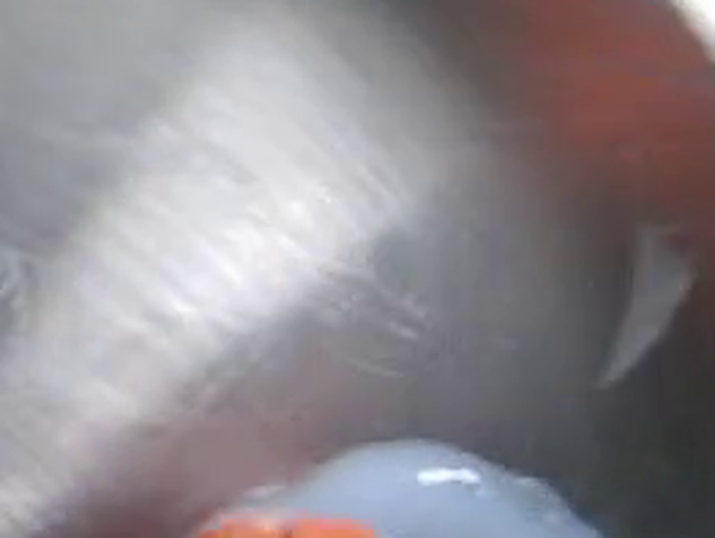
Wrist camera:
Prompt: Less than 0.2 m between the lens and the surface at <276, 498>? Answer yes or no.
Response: Yes.

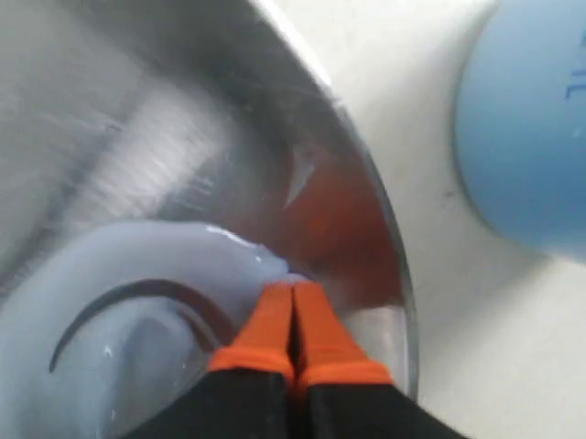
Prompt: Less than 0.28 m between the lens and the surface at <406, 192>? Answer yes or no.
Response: Yes.

